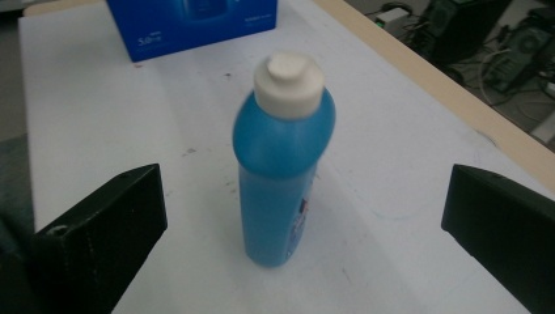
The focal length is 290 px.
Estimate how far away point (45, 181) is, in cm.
29.5
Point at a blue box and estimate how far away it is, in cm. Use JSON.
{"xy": [164, 26], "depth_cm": 40.1}
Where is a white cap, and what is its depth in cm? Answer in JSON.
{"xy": [288, 75], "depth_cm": 11.2}
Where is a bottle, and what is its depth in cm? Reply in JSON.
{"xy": [286, 117], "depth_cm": 12.4}
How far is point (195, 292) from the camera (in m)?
0.238
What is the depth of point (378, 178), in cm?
31.7
